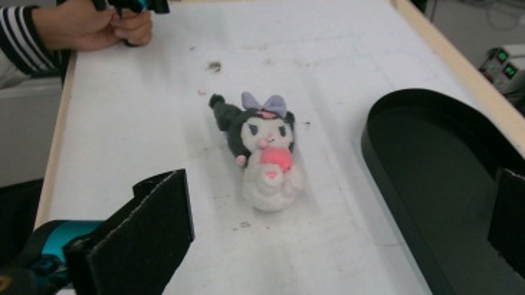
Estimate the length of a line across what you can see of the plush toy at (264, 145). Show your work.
Real span ~ 5.8 cm
Edges: (236, 156), (294, 134)
Apparent span = sqrt((294 - 236)**2 + (156 - 134)**2) = 62 px
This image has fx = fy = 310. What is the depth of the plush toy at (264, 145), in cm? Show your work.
Depth = focal length * real span / apparent span = 310 * 5.8 / 62 = 29.0 cm
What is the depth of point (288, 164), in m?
0.266
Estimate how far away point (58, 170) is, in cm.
29.9
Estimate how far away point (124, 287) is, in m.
0.061
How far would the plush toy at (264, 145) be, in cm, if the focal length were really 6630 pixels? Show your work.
Depth = focal length * real span / apparent span = 6630 * 5.8 / 62 = 620.2 cm
